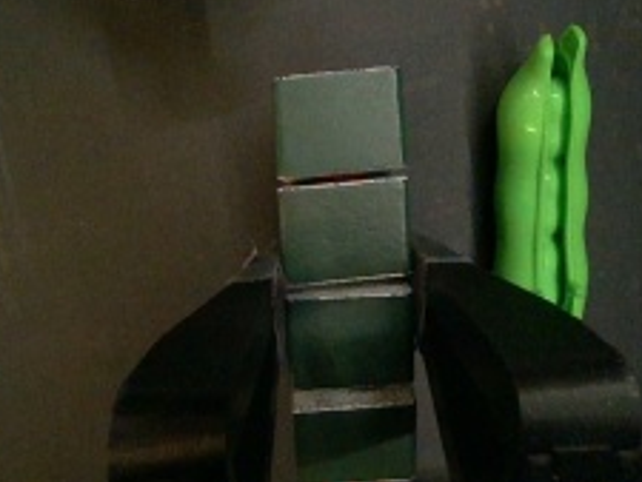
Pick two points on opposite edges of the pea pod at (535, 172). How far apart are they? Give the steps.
True size ≈ 3.1 cm
Edge pixels: (497, 172), (586, 172)
Size in pixels = 586 − 497 = 89 px
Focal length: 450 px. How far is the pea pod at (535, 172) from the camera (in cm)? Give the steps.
Depth = focal length × true size / size in pixels = 450 × 3.1 / 89 = 15.7 cm
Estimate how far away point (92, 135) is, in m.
0.178
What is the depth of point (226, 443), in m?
0.071
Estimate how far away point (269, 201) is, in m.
0.181
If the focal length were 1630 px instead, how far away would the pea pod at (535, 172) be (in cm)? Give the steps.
Depth = focal length × true size / size in pixels = 1630 × 3.1 / 89 = 56.8 cm
